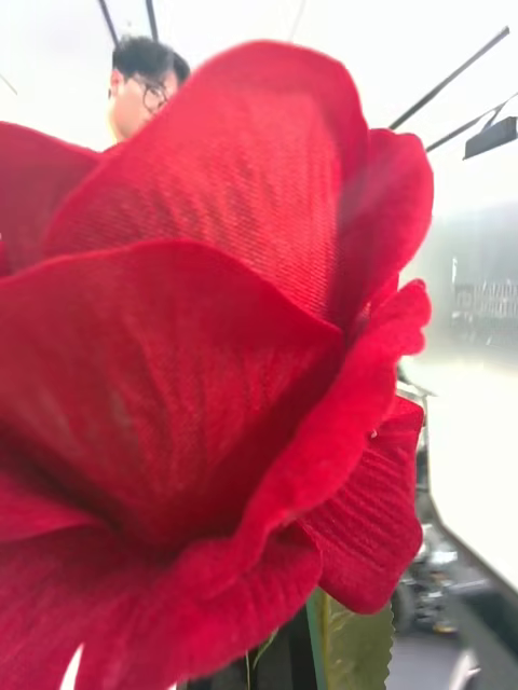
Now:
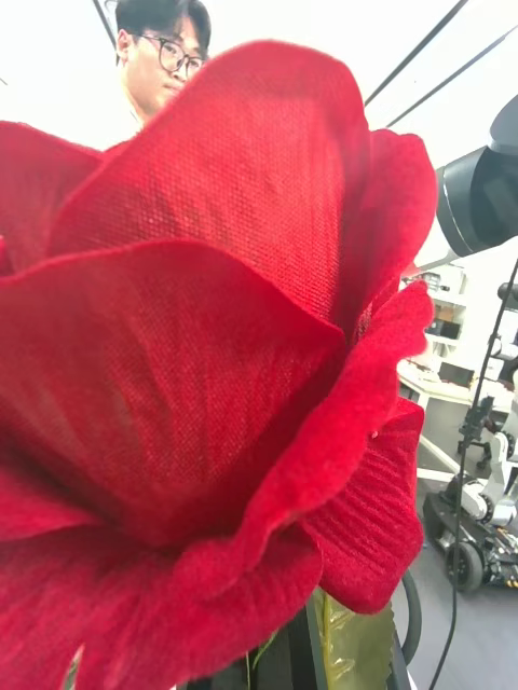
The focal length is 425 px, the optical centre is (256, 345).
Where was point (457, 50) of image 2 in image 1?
[436, 125]
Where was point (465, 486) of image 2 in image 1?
hidden
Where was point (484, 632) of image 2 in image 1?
[404, 672]
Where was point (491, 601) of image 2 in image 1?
[417, 643]
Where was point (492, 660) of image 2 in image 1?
out of view
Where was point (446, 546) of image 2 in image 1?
hidden
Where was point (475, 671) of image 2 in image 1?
out of view
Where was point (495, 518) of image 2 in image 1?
[431, 562]
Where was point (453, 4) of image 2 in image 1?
[434, 87]
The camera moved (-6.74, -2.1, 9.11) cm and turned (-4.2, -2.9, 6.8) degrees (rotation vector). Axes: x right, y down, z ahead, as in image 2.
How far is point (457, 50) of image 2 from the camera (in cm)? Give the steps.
Same point in image 1: (436, 125)
Lens distortion: too large to triangulate
Estimated depth ≈ 263.5 cm
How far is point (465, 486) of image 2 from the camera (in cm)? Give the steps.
Same point in image 1: hidden, so can't triangulate
Estimated depth ≈ 223.8 cm
